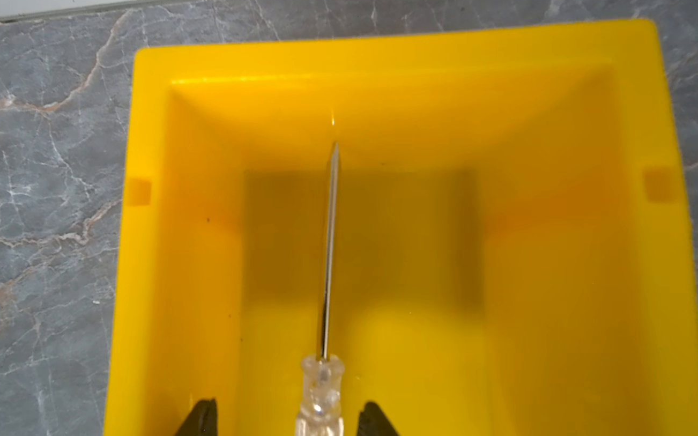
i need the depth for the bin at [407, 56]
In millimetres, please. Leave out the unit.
87

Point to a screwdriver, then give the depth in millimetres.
[327, 280], 150mm

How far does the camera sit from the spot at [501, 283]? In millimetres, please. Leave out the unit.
139

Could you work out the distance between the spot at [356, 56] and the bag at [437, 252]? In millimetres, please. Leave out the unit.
no bag in view

